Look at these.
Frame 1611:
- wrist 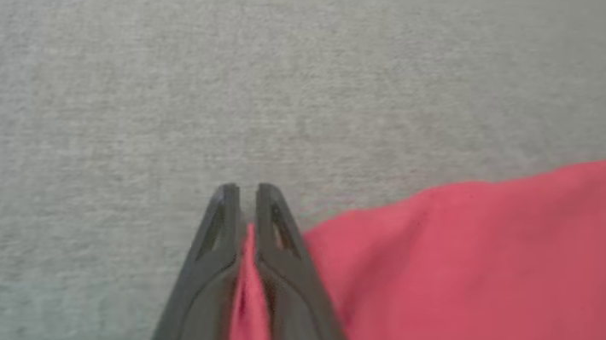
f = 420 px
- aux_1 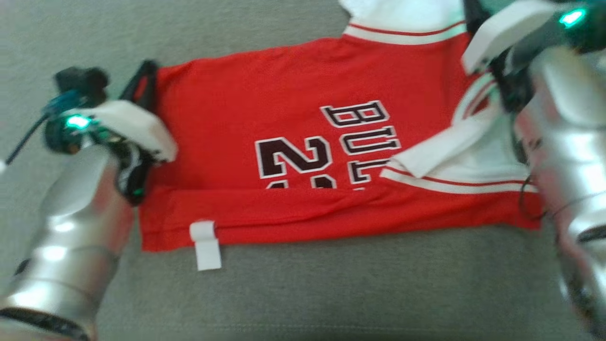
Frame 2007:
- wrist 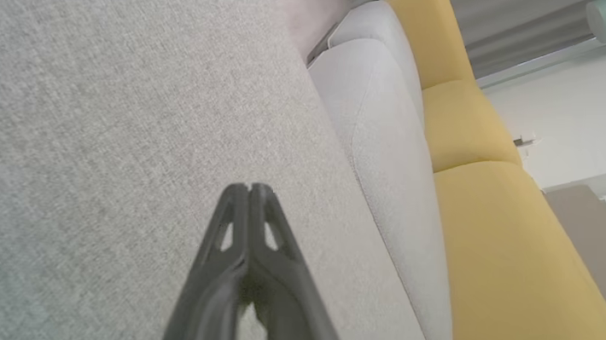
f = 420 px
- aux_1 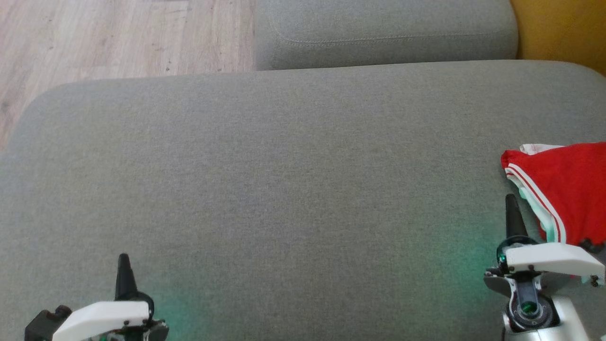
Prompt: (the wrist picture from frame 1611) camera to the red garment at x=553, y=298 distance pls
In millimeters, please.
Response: Roughly 112 millimetres from the viewpoint.

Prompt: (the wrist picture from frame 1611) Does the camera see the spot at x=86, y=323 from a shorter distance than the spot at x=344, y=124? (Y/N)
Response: Y

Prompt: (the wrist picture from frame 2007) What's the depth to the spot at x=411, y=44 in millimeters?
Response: About 2749 millimetres from the camera.

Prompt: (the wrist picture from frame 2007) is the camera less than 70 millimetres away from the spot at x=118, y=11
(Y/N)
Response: N

